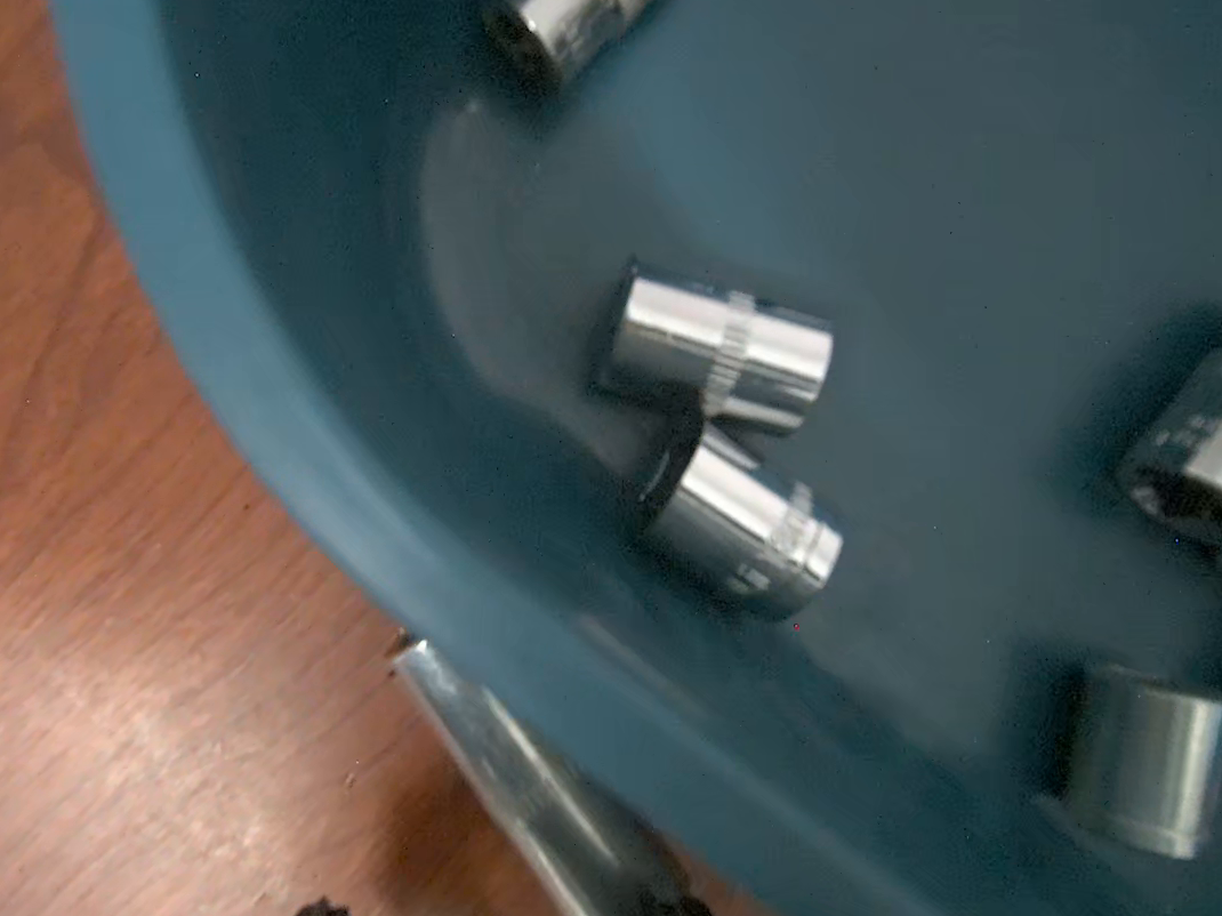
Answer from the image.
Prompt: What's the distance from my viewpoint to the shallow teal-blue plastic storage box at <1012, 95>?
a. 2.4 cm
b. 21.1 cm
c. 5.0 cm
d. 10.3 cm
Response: d.

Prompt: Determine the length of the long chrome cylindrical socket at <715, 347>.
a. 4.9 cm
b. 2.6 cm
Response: b.

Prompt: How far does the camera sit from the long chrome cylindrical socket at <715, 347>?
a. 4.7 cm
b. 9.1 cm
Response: b.

